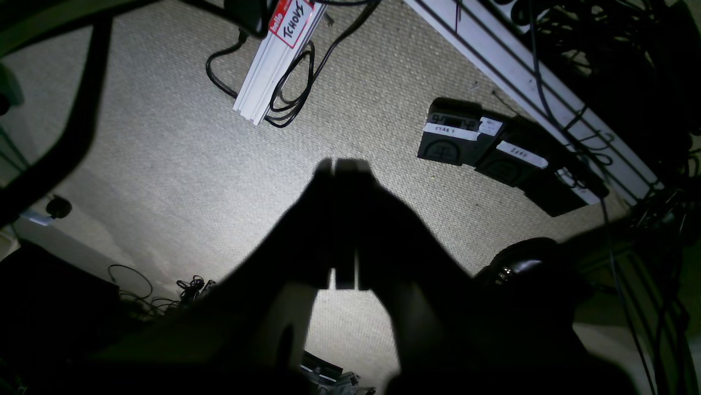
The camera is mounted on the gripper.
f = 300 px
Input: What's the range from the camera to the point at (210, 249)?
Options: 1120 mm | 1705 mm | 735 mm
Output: 1120 mm
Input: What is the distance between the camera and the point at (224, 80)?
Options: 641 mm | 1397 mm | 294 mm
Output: 641 mm
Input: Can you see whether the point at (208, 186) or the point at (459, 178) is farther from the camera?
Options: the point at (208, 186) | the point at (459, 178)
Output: the point at (208, 186)
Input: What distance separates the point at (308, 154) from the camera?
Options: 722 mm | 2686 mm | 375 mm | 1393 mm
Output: 722 mm
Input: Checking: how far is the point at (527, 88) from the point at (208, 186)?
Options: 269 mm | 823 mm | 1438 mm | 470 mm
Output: 823 mm
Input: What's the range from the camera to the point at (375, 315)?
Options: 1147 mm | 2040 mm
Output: 1147 mm
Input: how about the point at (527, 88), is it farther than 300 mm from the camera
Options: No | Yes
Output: Yes
